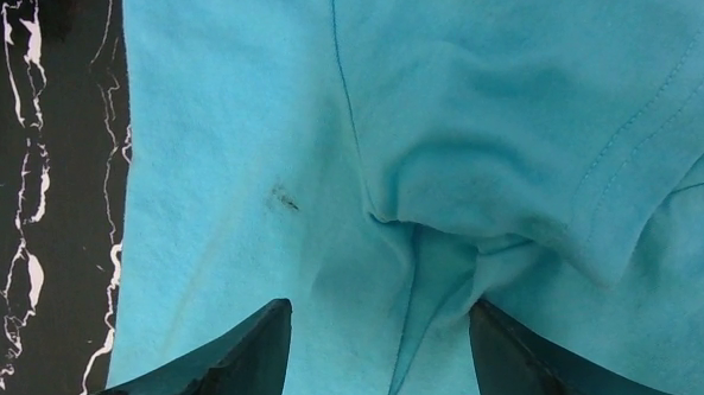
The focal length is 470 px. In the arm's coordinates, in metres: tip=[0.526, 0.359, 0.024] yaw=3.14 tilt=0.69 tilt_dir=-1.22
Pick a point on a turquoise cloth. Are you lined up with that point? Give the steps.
Turquoise cloth: at (438, 265)
Where the gripper would land, going straight down: (383, 302)
Error right in the picture ≈ 0.017 m
Error up in the picture ≈ 0.014 m
Picture right, in the arm's axes = (cos(yaw), sin(yaw)) = (cos(3.14), sin(3.14)) = (-1.000, 0.002)
Picture up, in the arm's axes = (-sin(yaw), cos(yaw)) = (-0.002, -1.000)
Move = error right × picture right + error up × picture up = 0.017 × (-1.000, 0.002) + 0.014 × (-0.002, -1.000) = (-0.017, -0.014) m
Target = tip + move = (0.526, 0.359) + (-0.017, -0.014) = (0.509, 0.345) m
Length of the move = √((-0.017)² + (-0.014)²) = 0.022 m
Lined up (within 0.02 m)? 0.022 ≥ 0.02, so no
